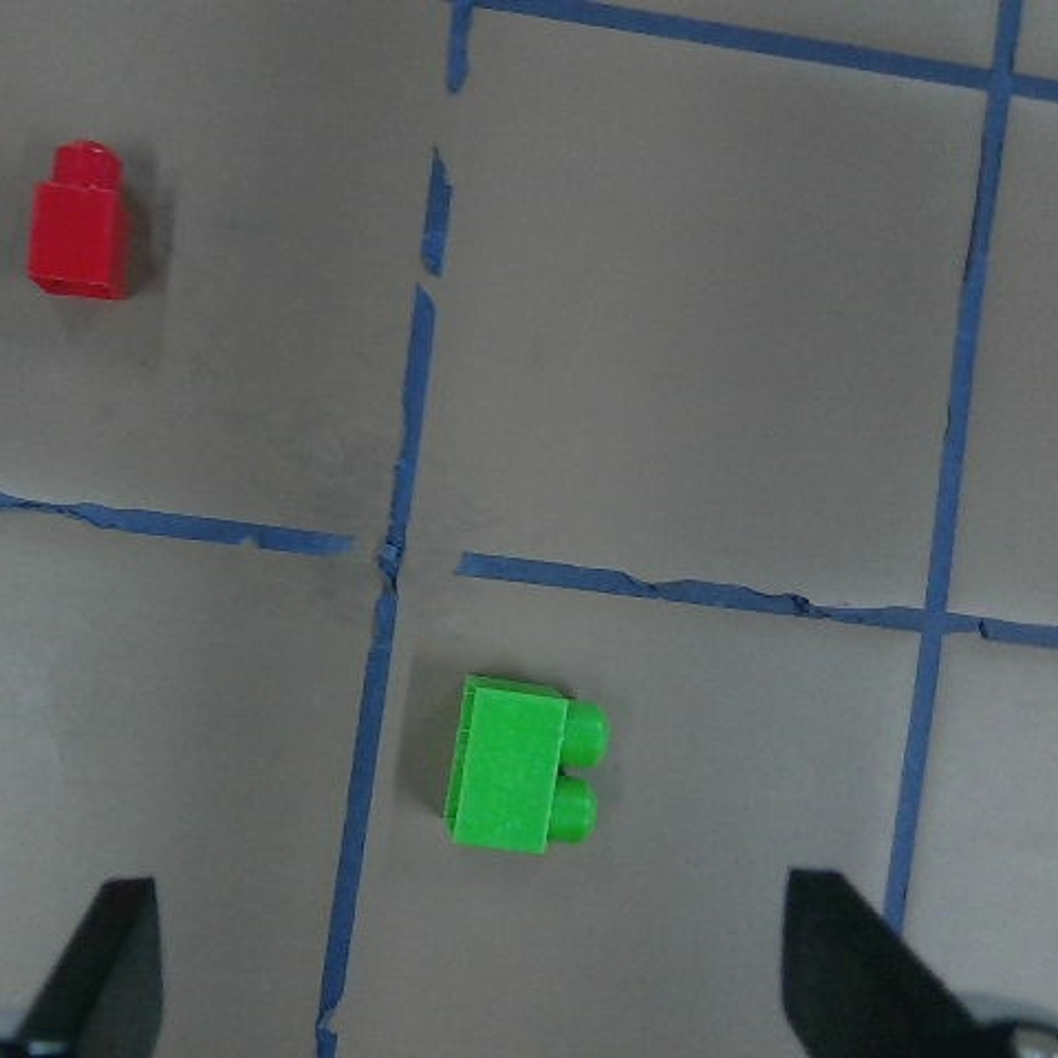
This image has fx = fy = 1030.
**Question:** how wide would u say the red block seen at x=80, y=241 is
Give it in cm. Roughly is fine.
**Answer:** Around 3 centimeters, I'd say.

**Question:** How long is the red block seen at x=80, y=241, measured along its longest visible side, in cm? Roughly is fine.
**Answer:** Approximately 6 centimeters.

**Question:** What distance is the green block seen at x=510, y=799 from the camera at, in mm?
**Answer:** Around 405 millimeters.

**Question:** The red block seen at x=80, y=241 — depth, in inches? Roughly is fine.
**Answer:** I'd say 16 inches.

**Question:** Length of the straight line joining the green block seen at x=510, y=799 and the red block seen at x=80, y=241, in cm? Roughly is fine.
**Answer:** It's about 27 centimeters.

